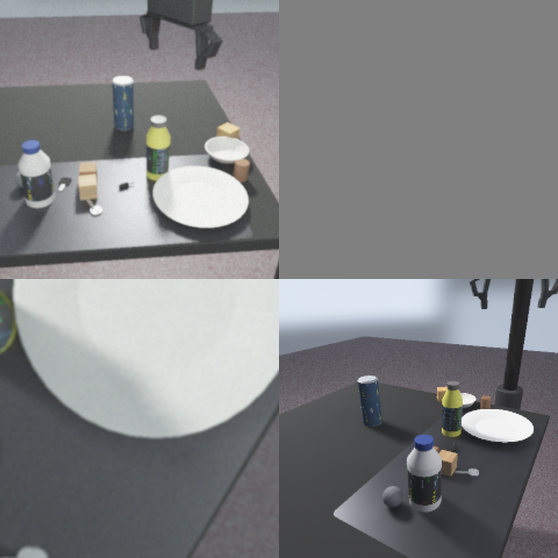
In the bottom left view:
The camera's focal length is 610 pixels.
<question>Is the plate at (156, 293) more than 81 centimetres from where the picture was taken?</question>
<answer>No</answer>
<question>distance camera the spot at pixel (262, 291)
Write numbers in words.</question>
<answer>Thirty-nine centimetres</answer>
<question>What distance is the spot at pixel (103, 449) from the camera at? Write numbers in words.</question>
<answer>Forty-three centimetres</answer>
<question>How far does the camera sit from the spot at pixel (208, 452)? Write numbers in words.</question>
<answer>Forty-three centimetres</answer>
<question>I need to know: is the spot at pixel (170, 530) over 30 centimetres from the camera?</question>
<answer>Yes</answer>
